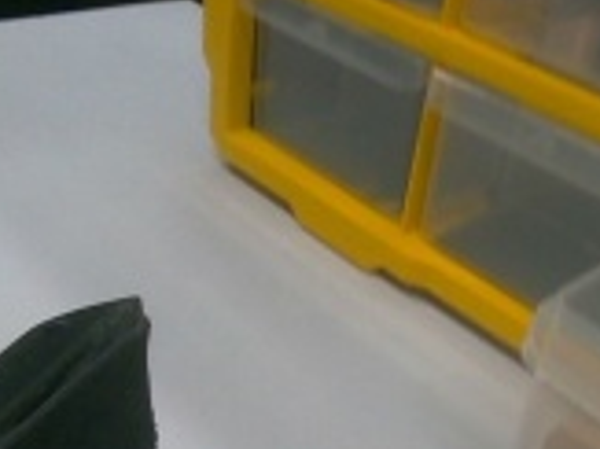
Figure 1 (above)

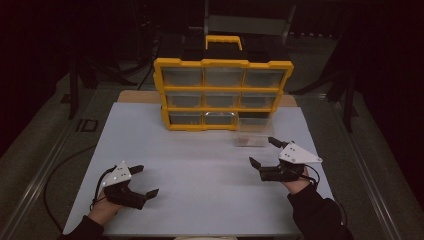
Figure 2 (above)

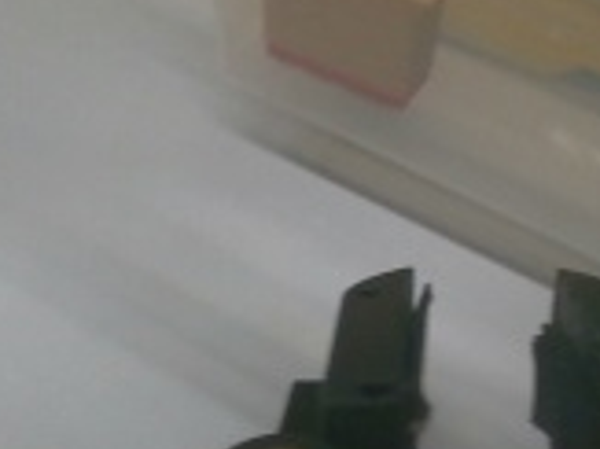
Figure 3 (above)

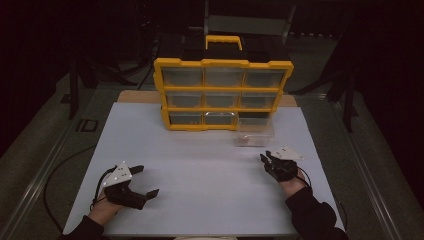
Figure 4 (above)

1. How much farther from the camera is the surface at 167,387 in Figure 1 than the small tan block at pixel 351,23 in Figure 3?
6.0 inches
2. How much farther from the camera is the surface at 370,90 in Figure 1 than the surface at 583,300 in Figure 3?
10.4 inches
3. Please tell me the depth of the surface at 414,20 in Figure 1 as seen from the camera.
12.8 inches
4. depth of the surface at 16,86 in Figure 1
20.2 inches
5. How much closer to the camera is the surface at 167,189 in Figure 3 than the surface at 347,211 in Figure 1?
7.4 inches
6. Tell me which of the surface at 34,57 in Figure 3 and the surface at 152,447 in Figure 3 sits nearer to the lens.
the surface at 152,447 in Figure 3
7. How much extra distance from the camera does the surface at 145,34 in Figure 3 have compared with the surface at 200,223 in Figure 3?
1.8 inches
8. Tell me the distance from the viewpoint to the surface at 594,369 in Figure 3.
3.2 inches
